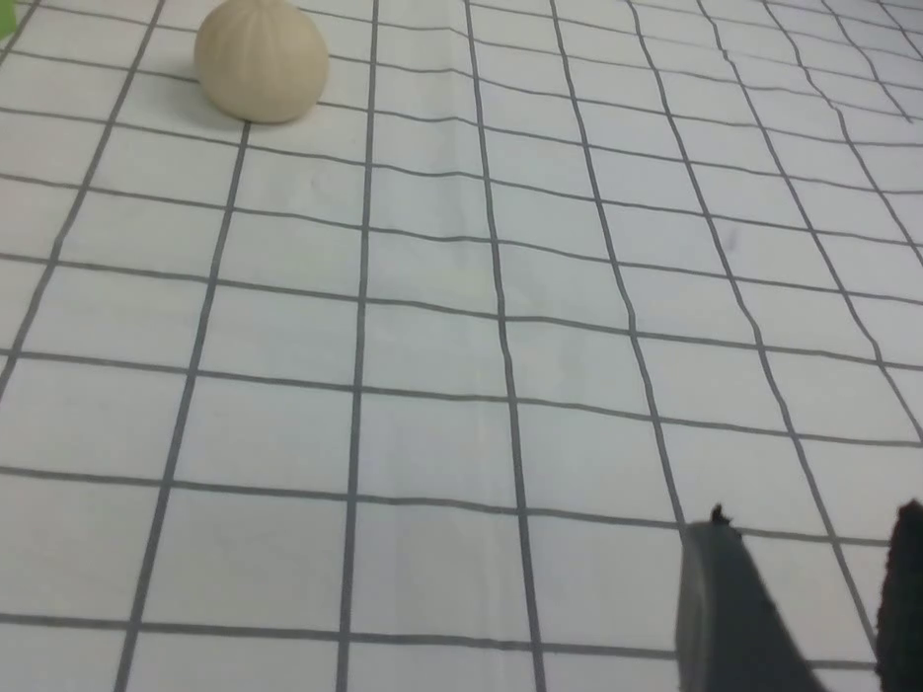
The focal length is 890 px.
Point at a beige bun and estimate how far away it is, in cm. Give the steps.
Pixel: (260, 52)
Edge pixels: (194, 61), (328, 61)
Size in the image = 328 - 194 = 134 px
True size ≈ 5.1 cm
Distance from the camera = focal length * true size / size in the image = 890 * 5.1 / 134 = 33.9 cm
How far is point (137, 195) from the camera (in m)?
0.313
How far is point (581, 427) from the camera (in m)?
0.278
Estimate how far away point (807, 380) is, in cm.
31.5
